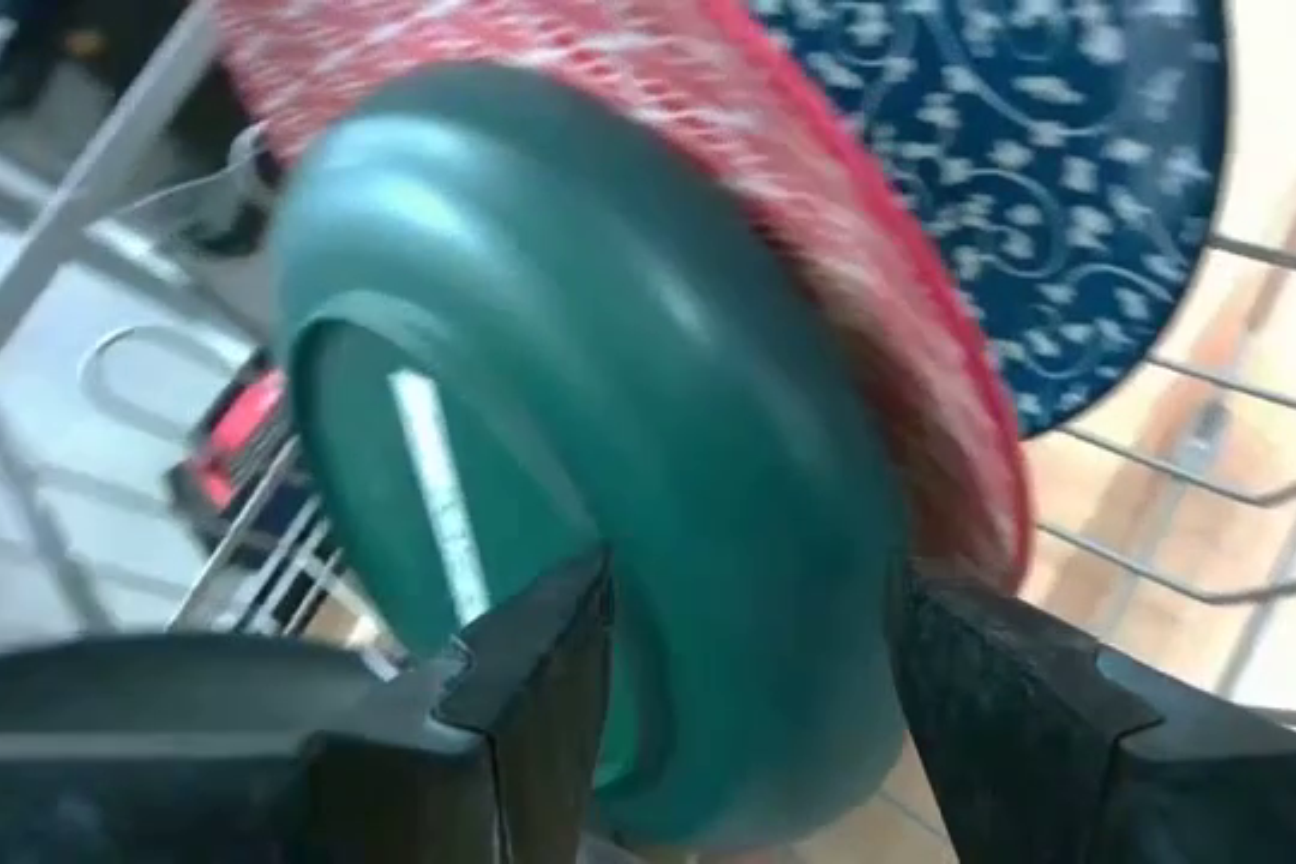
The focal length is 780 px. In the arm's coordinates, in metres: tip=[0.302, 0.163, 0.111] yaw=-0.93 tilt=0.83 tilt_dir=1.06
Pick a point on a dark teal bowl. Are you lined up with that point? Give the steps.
Dark teal bowl: at (627, 409)
Where the gripper would land if it went straight down: (751, 575)
Error right in the image ≈ -0.008 m
Error up in the image ≈ 0.018 m
Image right, in the arm's axes = (cos(yaw), sin(yaw)) = (cos(-0.93), sin(-0.93)) = (0.598, -0.802)
Image up, in the arm's axes = (-sin(yaw), cos(yaw)) = (0.802, 0.598)
Move = error right × image right + error up × image up = -0.008 × (0.598, -0.802) + 0.018 × (0.802, 0.598) = (0.010, 0.017) m
New position = tip + move = (0.302, 0.163) + (0.010, 0.017) = (0.312, 0.180) m
Distance to move = √(0.010² + 0.017²) = 0.01972 m
Lined up (within 0.02 m)? 0.01972 < 0.02, so yes
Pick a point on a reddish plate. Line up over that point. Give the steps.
Reddish plate: at (889, 339)
Where the gripper would land if it went straight down: (751, 575)
Error right in the image ≈ 0.024 m
Error up in the image ≈ 0.027 m
Image right, in the arm's axes = (cos(yaw), sin(yaw)) = (cos(-0.93), sin(-0.93)) = (0.598, -0.802)
Image up, in the arm's axes = (-sin(yaw), cos(yaw)) = (0.802, 0.598)
Move = error right × image right + error up × image up = 0.024 × (0.598, -0.802) + 0.027 × (0.802, 0.598) = (0.036, -0.003) m
New position = tip + move = (0.302, 0.163) + (0.036, -0.003) = (0.338, 0.160) m
Distance to move = √(0.036² + (-0.003)²) = 0.036 m
Lined up to begin with (within 0.02 m)? 0.036 ≥ 0.02, so no
